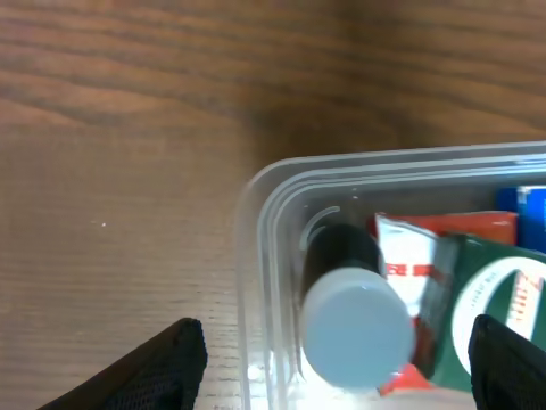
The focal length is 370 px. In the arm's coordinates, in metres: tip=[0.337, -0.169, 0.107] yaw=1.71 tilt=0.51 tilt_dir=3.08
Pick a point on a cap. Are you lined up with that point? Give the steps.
Cap: at (356, 328)
Spot straight below the gripper: (323, 332)
Offset right in the picture ≈ 0.008 m
Offset up in the picture ≈ 0.001 m
Picture right, in the arm's axes = (cos(yaw), sin(yaw)) = (cos(1.71), sin(1.71)) = (-0.139, 0.990)
Picture up, in the arm's axes = (-sin(yaw), cos(yaw)) = (-0.990, -0.139)
Move = offset right * picture right + offset up * picture up = 0.008 * (-0.139, 0.990) + 0.001 * (-0.990, -0.139) = (-0.002, 0.008) m
New position = tip + move = (0.337, -0.169) + (-0.002, 0.008) = (0.335, -0.161) m
Distance to move = sqrt((-0.002)^2 + 0.008^2) = 0.008 m
Lined up (within 0.02 m)? 0.008 < 0.02, so yes
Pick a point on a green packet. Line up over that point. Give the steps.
Green packet: at (498, 279)
Spot straight below the gripper: (323, 332)
Offset right in the picture ≈ 0.081 m
Offset up in the picture ≈ 0.005 m
Picture right, in the arm's axes = (cos(yaw), sin(yaw)) = (cos(1.71), sin(1.71)) = (-0.139, 0.990)
Picture up, in the arm's axes = (-sin(yaw), cos(yaw)) = (-0.990, -0.139)
Move = offset right * picture right + offset up * picture up = 0.081 * (-0.139, 0.990) + 0.005 * (-0.990, -0.139) = (-0.016, 0.079) m
New position = tip + move = (0.337, -0.169) + (-0.016, 0.079) = (0.321, -0.090) m
Distance to move = sqrt((-0.016)^2 + 0.079^2) = 0.081 m
Lined up to begin with (within 0.02 m)? 0.081 >= 0.02, so no
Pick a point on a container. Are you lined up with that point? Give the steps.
Container: at (432, 181)
Spot straight below the gripper: (323, 332)
Offset right in the picture ≈ 0.075 m
Offset up in the picture ≈ 0.053 m
Picture right, in the arm's axes = (cos(yaw), sin(yaw)) = (cos(1.71), sin(1.71)) = (-0.139, 0.990)
Picture up, in the arm's axes = (-sin(yaw), cos(yaw)) = (-0.990, -0.139)
Move = offset right * picture right + offset up * picture up = 0.075 * (-0.139, 0.990) + 0.053 * (-0.990, -0.139) = (-0.063, 0.067) m
New position = tip + move = (0.337, -0.169) + (-0.063, 0.067) = (0.274, -0.102) m
Distance to move = sqrt((-0.063)^2 + 0.067^2) = 0.092 m
Lined up (within 0.02 m)? 0.092 >= 0.02, so no
